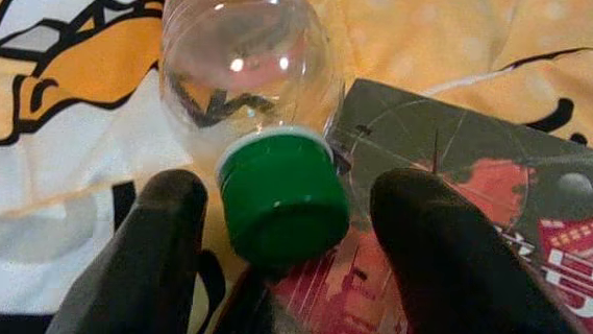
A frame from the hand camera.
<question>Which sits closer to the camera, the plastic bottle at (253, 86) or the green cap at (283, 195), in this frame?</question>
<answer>The green cap</answer>
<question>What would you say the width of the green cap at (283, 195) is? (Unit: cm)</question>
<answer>Approximately 2.8 centimeters</answer>
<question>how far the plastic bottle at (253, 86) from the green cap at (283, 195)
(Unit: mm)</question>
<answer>Approximately 39 millimeters</answer>
